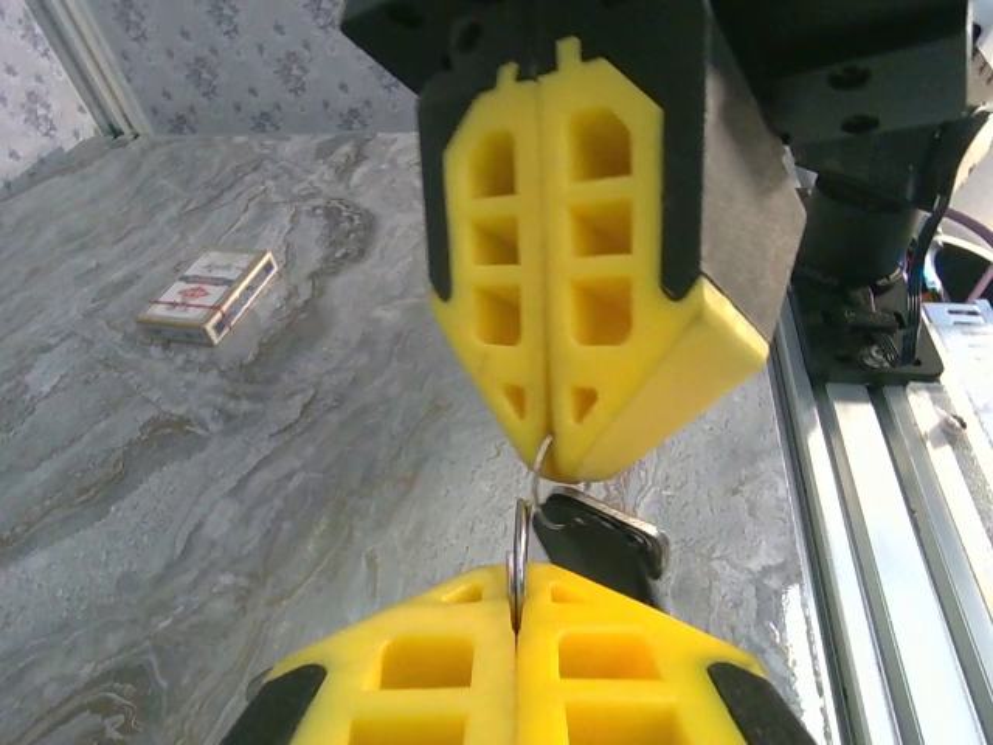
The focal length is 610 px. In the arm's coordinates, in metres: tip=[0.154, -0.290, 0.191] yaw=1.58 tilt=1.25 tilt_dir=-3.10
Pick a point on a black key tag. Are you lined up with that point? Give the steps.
Black key tag: pixel (591, 539)
Going straight down, the gripper lands: below the image
Gap right in the image ≈ 0.013 m
Gap up in the image ≈ 0.013 m
Image right, in the arm's axes = (cos(yaw), sin(yaw)) = (cos(1.58), sin(1.58)) = (-0.009, 1.000)
Image up, in the arm's axes = (-sin(yaw), cos(yaw)) = (-1.000, -0.009)
Move = gap right × image right + gap up × image up = 0.013 × (-0.009, 1.000) + 0.013 × (-1.000, -0.009) = (-0.013, 0.013) m
Goal = tip + move = (0.154, -0.290) + (-0.013, 0.013) = (0.141, -0.277) m
Distance to move = √((-0.013)² + 0.013²) = 0.018 m
Lined up (within 0.02 m)? 0.018 < 0.02, so yes
